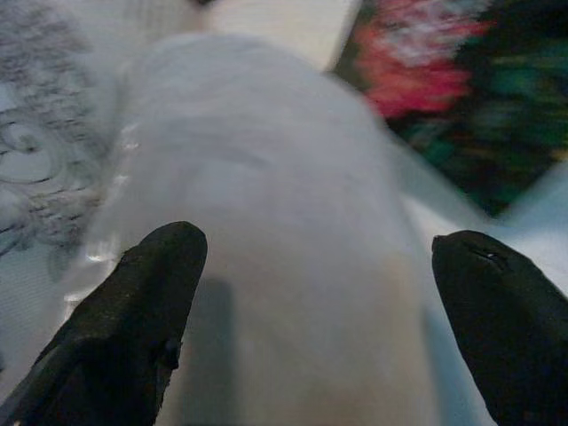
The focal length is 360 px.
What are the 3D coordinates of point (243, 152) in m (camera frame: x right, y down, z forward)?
(-0.020, -0.028, 0.164)

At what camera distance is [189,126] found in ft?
0.564

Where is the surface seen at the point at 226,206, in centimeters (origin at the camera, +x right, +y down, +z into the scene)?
(-2.4, -0.3, 14.3)

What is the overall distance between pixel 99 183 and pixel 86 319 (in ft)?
0.747

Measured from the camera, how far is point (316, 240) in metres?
0.144

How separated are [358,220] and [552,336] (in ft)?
0.330

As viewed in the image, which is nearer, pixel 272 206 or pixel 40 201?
pixel 272 206

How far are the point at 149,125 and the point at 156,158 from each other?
29 millimetres

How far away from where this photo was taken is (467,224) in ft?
0.982

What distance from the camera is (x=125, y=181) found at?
0.159m

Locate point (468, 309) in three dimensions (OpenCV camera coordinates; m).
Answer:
(0.041, 0.022, 0.083)

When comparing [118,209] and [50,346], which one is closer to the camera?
[50,346]

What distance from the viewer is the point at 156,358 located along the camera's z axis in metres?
0.071

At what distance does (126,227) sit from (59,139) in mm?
155

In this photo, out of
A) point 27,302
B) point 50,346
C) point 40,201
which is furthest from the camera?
point 40,201

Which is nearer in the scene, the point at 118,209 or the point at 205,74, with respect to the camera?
the point at 118,209

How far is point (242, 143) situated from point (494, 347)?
12.9cm

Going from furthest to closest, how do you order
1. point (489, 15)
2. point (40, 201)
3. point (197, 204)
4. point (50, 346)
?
point (489, 15) → point (40, 201) → point (197, 204) → point (50, 346)

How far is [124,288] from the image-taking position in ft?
0.220

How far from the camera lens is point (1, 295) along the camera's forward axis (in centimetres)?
16.4

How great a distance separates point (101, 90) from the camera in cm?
33.1

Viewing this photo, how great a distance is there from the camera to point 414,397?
0.117 meters

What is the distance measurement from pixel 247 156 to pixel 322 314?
0.254 feet
